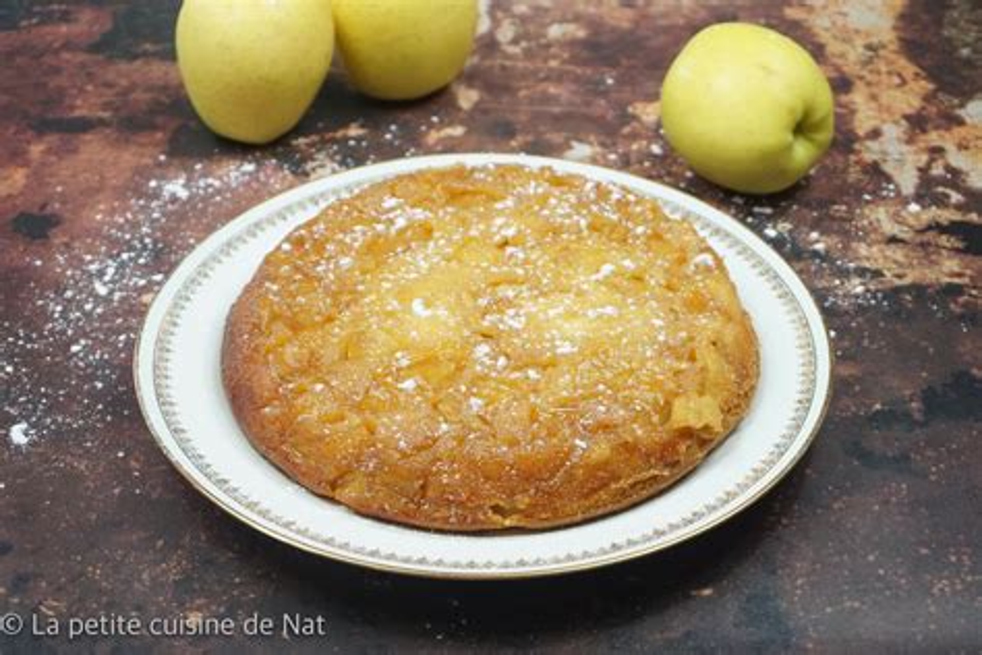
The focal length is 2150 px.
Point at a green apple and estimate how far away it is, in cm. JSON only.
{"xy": [746, 108], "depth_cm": 101.7}
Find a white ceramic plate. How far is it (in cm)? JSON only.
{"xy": [440, 554], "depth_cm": 78.2}
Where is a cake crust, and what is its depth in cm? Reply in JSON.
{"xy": [487, 349], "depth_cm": 83.8}
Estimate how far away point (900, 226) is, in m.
1.02
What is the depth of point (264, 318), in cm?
86.9
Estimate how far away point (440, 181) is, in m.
0.94
